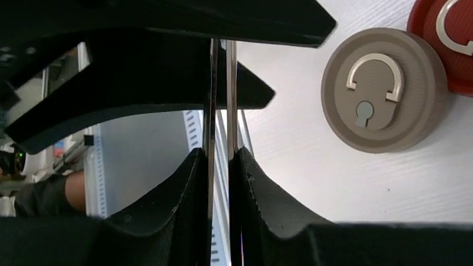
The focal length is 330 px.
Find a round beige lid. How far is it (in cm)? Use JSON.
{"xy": [385, 94], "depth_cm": 29.0}
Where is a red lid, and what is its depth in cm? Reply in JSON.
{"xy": [455, 11], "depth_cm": 26.6}
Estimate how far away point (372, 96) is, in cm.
30.0
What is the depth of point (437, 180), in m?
0.28
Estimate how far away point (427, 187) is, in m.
0.28
